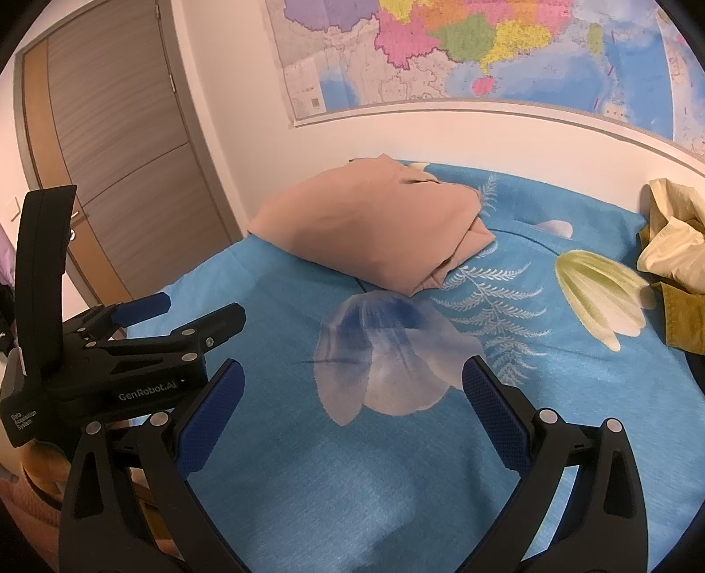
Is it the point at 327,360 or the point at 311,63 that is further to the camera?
the point at 311,63

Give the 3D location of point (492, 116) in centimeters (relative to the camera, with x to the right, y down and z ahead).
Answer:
(19.7, -23.8, 29.5)

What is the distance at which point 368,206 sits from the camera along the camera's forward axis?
281mm

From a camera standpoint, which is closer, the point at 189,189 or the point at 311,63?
the point at 311,63

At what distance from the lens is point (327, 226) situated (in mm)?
294

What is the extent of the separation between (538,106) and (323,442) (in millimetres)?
431

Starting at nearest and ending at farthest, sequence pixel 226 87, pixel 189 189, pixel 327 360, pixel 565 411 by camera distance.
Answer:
1. pixel 565 411
2. pixel 327 360
3. pixel 226 87
4. pixel 189 189

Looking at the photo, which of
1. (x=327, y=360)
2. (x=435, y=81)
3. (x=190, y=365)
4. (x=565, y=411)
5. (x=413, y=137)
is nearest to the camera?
(x=190, y=365)

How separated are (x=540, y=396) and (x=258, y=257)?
1.194 feet

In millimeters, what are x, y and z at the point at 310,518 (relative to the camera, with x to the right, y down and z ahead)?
(-25, 139, 120)

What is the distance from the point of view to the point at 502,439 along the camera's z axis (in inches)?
2.82

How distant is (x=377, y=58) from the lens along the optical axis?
35.2 centimetres

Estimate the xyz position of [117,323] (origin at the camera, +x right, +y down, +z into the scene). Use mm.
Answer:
(-183, 29, 155)

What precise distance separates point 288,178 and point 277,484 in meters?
0.823

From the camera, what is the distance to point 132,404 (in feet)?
0.265

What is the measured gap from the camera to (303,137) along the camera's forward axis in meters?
0.628

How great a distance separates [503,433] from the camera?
7.1 centimetres

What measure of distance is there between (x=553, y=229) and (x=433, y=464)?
31.7cm

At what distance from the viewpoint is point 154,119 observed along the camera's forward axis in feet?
2.738

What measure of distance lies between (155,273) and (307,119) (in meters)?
1.023

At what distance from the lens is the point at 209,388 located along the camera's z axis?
82mm

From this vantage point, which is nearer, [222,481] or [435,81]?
[222,481]

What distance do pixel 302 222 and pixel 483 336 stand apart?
0.240 meters
